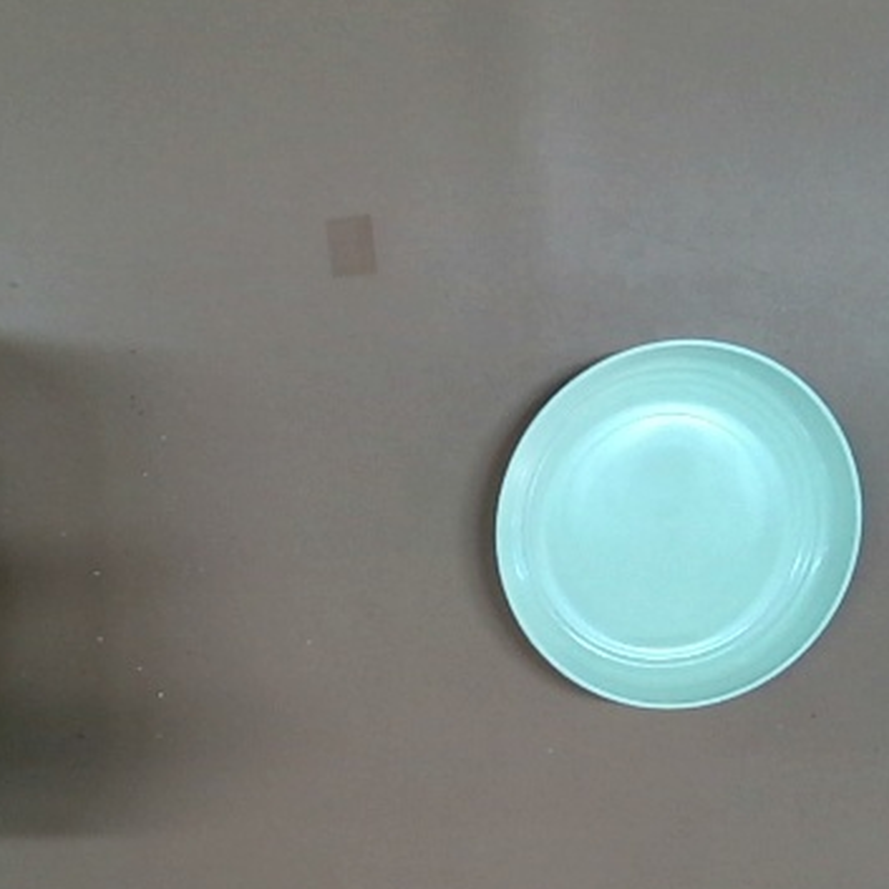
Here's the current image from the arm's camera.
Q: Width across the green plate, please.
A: It's about 20.1cm across.
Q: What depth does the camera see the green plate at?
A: The camera is 53.7cm from the green plate.
